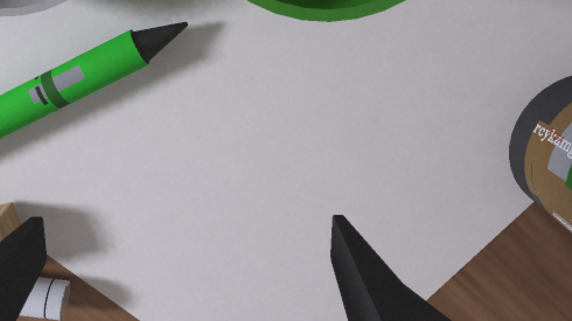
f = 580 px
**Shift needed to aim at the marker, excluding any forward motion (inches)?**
2.6 inches left, then 0.4 inches up

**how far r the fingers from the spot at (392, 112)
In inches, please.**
6.0 inches

